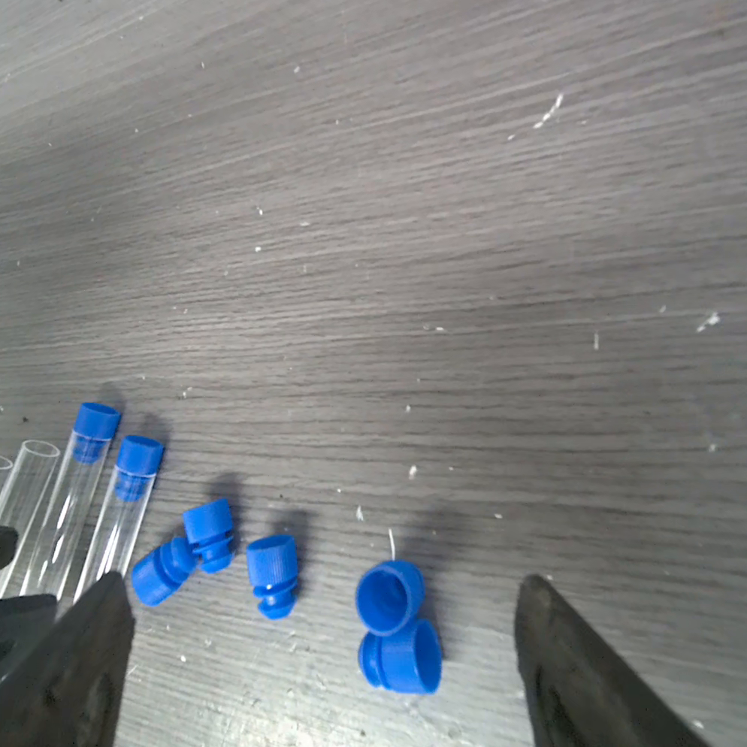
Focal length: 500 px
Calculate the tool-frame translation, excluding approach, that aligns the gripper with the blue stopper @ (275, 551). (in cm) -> left: 2.0 / down: 4.5
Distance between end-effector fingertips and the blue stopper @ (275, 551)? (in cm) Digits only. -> 6.7
